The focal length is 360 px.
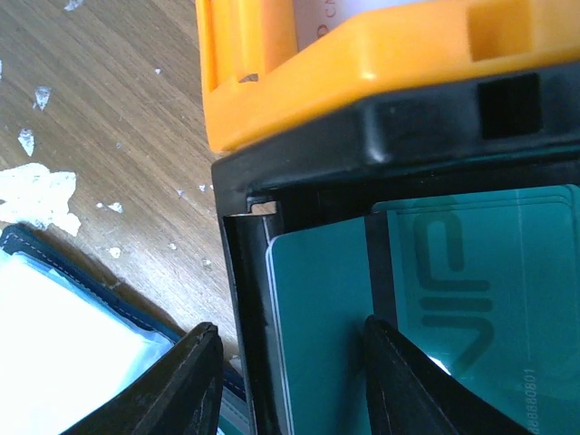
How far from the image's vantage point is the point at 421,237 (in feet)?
0.349

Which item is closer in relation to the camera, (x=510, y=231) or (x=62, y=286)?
(x=510, y=231)

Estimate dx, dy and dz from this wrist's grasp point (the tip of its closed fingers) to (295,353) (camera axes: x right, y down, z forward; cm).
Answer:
(0.0, -0.4, -1.9)

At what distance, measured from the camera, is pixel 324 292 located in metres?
0.084

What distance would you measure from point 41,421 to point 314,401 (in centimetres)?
12.3

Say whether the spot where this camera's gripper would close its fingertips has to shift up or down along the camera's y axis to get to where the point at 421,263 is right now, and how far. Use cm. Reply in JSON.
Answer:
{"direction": "up", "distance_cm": 1.9}

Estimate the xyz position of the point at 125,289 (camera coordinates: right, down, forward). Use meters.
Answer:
(-0.066, 0.028, 0.141)

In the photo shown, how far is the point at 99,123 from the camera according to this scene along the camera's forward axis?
0.137 meters

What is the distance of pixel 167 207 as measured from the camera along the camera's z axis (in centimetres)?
13.5

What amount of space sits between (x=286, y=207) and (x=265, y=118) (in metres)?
0.021

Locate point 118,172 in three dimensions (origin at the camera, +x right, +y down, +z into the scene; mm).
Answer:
(-67, -18, 137)

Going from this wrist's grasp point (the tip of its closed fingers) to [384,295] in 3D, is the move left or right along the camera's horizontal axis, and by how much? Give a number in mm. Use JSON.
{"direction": "right", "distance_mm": 27}

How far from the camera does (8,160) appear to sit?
5.71 inches

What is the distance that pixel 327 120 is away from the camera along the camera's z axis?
0.052 m

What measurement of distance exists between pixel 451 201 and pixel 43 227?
0.155 m

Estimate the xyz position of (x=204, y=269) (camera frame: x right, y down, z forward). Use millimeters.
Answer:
(-33, 19, 135)

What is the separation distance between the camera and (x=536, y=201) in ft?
0.312

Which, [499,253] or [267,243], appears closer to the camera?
[267,243]

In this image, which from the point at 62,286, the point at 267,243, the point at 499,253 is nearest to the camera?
the point at 267,243

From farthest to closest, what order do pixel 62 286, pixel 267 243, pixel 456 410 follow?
1. pixel 62 286
2. pixel 267 243
3. pixel 456 410

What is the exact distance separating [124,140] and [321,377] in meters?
0.112

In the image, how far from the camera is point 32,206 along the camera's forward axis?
0.475 feet

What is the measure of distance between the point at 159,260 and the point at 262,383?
69mm

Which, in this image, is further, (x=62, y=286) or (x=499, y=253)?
(x=62, y=286)

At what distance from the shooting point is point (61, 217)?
0.470 feet

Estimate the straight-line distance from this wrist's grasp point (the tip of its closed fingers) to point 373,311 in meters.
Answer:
0.025
